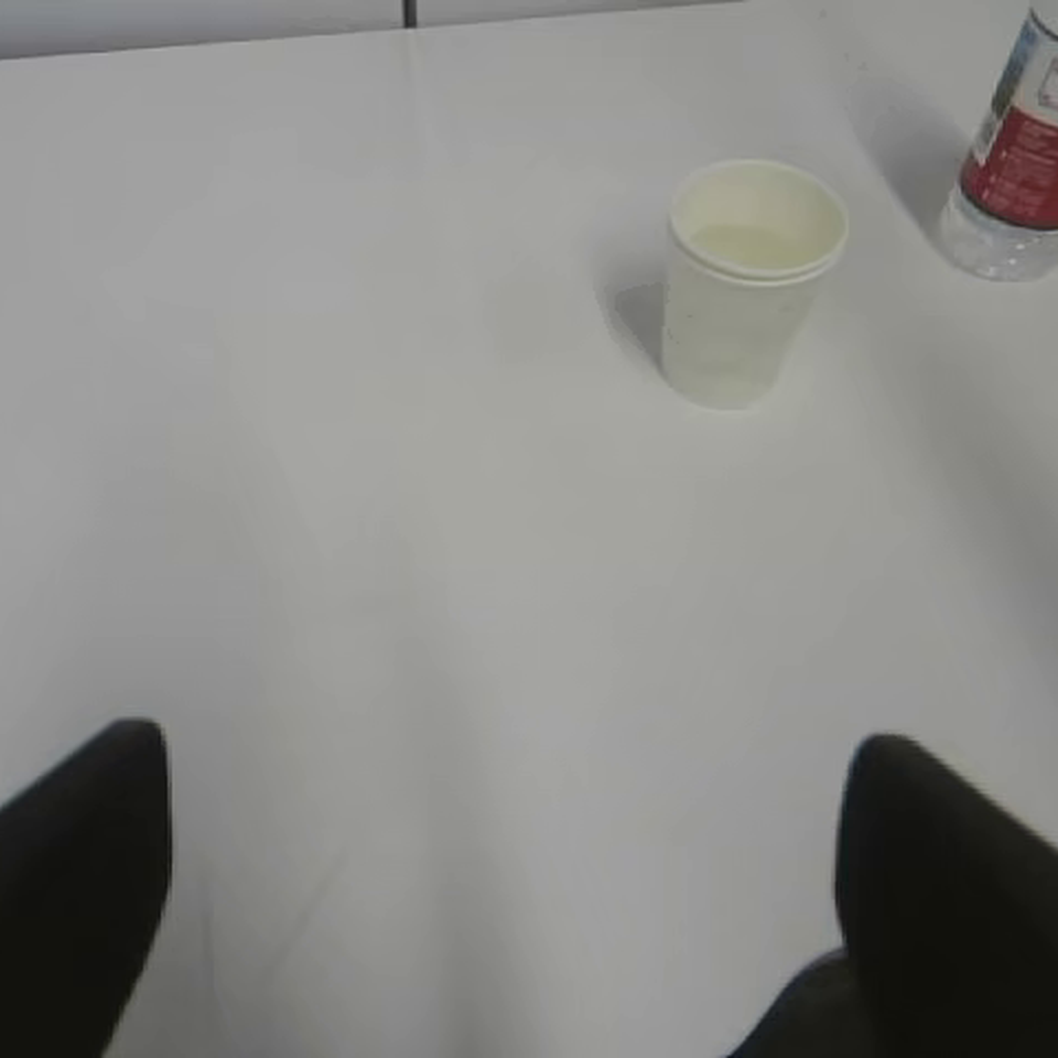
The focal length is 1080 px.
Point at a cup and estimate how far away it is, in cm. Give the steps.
Location: (757, 230)
Edge pixels: (673, 386), (789, 165)
Apparent size = sqrt((789 - 673)^2 + (386 - 165)^2) = 250 px
Real size: about 10.0 cm
Depth = focal length * real size / apparent size = 1080 * 10.0 / 250 = 43.2 cm
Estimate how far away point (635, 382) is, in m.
0.480
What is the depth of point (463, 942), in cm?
32.8
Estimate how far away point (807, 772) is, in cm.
36.5
